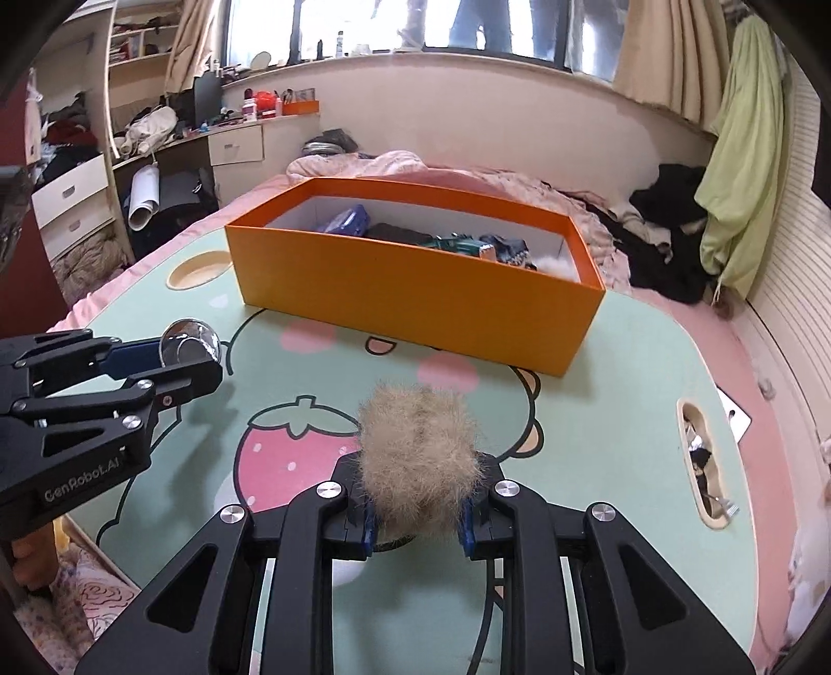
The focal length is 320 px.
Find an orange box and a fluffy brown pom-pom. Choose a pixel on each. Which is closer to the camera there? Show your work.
Orange box: at (520, 317), depth ≈ 16.6 cm
Fluffy brown pom-pom: at (419, 467), depth ≈ 8.8 cm
Compare the depths: 8.8 < 16.6
Closer to the camera: fluffy brown pom-pom
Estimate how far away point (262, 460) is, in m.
0.135
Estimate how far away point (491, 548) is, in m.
0.067
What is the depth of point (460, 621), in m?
0.089
